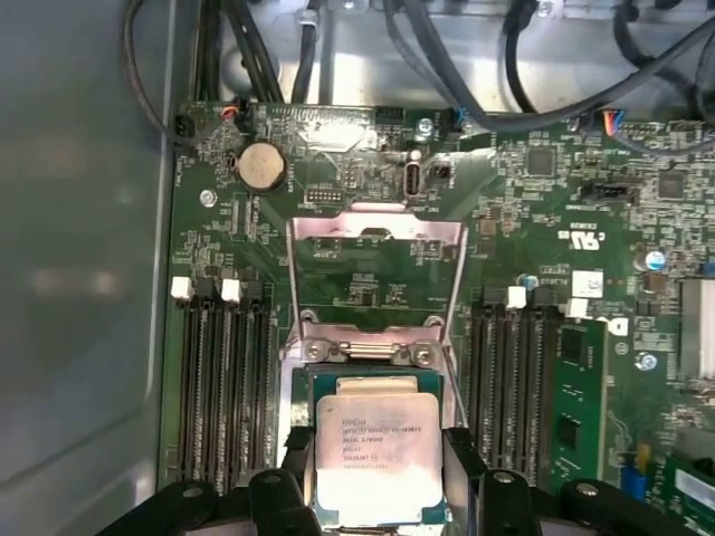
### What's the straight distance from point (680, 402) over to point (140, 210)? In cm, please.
24 centimetres

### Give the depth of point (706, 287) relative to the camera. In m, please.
0.18 metres

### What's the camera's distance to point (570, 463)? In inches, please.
7 inches

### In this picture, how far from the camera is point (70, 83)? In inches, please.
5 inches

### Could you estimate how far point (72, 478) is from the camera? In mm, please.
139 millimetres

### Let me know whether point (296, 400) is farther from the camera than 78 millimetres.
Yes

